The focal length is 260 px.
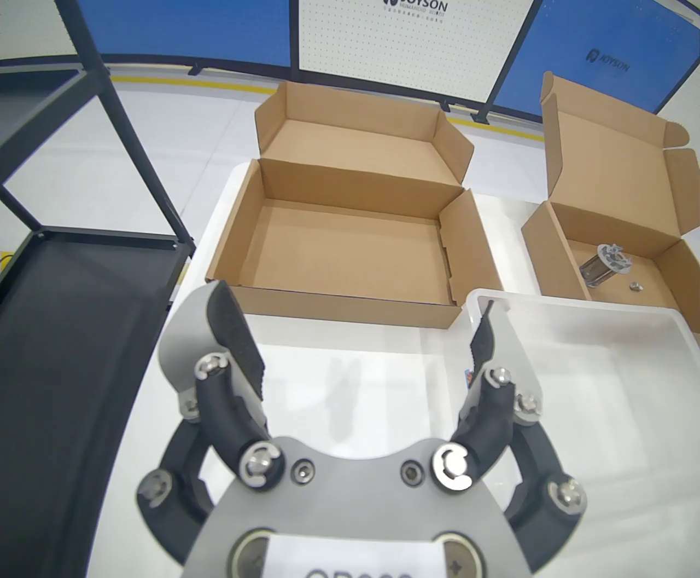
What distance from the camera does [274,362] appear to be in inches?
11.47

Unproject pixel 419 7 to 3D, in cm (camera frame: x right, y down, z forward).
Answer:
(40.8, -158.6, 134.5)

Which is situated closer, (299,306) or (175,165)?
(299,306)

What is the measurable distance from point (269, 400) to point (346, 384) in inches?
3.26

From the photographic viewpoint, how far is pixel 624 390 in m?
0.325

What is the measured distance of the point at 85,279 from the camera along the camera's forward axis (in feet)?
1.656

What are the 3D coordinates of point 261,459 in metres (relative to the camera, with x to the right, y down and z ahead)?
(-0.020, 0.040, 0.061)

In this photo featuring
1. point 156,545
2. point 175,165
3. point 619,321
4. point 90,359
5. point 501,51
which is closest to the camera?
point 156,545

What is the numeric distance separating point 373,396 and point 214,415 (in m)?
0.237

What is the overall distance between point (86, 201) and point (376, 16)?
1.772 m

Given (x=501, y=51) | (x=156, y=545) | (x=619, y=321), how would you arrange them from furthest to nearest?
1. (x=501, y=51)
2. (x=619, y=321)
3. (x=156, y=545)

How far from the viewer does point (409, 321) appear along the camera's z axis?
1.028 feet

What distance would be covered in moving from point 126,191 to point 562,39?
253.4 centimetres

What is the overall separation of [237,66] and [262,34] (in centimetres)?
25.9

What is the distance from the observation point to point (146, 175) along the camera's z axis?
43.4 cm

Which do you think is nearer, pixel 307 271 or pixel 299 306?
pixel 299 306

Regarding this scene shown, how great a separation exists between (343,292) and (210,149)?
1.357 metres

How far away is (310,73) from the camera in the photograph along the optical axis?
1.643 meters

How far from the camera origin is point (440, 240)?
420mm

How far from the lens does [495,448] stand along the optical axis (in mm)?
68

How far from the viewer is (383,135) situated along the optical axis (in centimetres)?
51.1

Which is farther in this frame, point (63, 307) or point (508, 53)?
point (508, 53)

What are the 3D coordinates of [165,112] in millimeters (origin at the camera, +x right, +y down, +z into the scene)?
(-1027, -1013, 1405)
